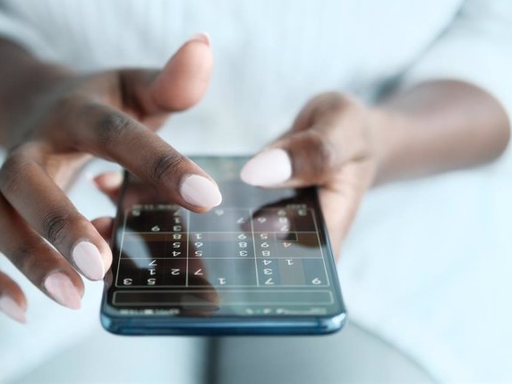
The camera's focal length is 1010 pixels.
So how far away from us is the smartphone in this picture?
Roughly 33.2 centimetres from the viewpoint.
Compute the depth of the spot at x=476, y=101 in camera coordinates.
Around 44.5 centimetres.
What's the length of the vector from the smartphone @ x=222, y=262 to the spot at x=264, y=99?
~16.2 centimetres
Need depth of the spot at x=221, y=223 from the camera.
Its depth is about 35.1 centimetres.
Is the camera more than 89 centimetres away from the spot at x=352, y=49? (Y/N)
N.
